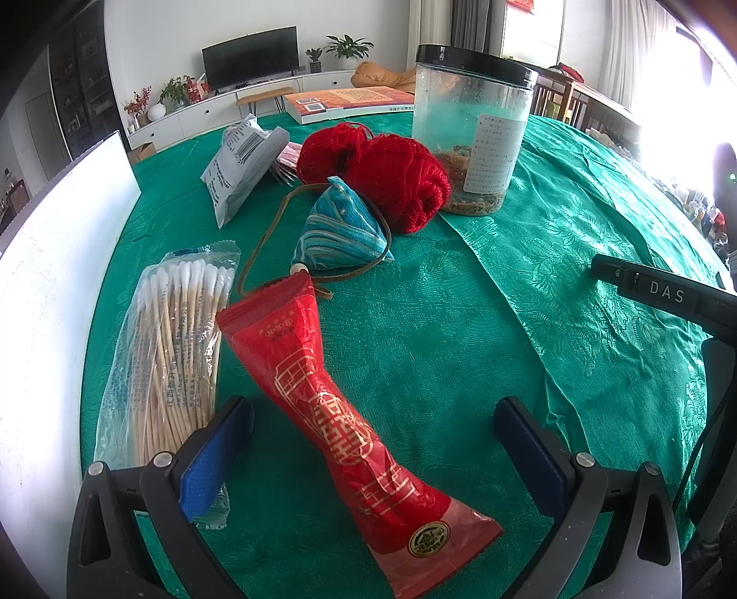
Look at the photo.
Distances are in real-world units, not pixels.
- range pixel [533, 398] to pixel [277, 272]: 5.8 inches
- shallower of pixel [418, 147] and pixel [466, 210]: Pixel [418, 147]
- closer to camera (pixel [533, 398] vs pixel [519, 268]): Pixel [533, 398]
